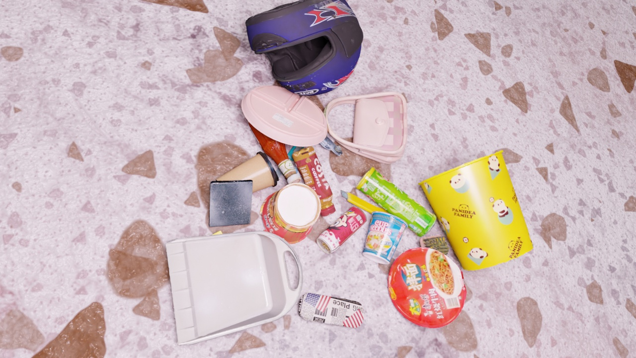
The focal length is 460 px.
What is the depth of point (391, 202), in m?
1.15
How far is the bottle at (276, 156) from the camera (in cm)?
112.6
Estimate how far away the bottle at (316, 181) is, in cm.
113.3
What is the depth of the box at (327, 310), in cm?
106.7
